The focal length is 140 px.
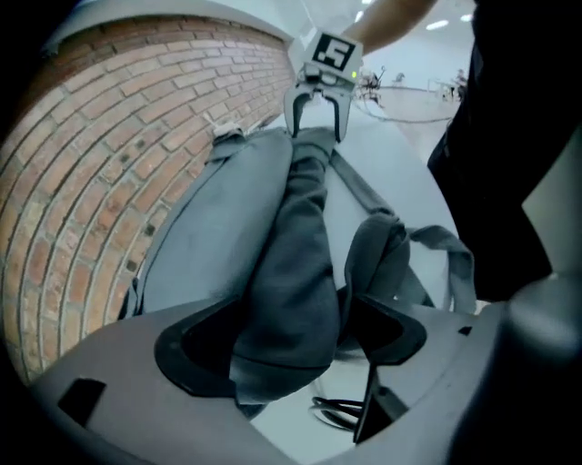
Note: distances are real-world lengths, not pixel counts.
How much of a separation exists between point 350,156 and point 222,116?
0.574m

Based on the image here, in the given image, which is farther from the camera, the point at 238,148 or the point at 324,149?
the point at 238,148

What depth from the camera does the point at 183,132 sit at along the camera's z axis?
0.315m

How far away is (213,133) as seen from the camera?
1.378ft

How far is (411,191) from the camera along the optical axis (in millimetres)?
154

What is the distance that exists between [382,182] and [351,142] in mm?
146

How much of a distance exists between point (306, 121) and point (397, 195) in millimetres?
452

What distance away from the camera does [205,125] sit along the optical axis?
380 mm

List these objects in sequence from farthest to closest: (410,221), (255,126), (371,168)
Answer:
(255,126)
(371,168)
(410,221)

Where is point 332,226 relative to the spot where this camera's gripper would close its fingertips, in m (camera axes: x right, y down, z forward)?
(0.037, -0.059, 0.046)

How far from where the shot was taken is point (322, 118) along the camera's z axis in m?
0.407

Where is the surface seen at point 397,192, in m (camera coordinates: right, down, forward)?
(0.142, -0.053, 0.157)

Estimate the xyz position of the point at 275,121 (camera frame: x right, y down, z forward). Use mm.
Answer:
(-81, -506, 525)

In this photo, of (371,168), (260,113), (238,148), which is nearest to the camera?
(371,168)

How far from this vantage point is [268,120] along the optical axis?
22.09 inches

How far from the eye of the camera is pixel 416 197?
146mm

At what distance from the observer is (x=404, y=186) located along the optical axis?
16.1 centimetres

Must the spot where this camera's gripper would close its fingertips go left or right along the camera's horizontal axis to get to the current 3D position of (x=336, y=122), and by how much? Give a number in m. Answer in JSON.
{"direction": "right", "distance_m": 0.069}

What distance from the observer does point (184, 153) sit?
13.26 inches

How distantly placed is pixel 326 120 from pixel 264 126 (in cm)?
29.2

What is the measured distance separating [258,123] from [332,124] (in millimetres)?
509

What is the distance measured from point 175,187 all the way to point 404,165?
0.570m

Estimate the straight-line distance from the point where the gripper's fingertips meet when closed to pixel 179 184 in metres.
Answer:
0.476

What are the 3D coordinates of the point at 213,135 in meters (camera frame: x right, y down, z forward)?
(-0.311, -0.371, 0.422)

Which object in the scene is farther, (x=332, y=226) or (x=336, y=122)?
(x=336, y=122)

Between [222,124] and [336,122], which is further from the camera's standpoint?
[222,124]
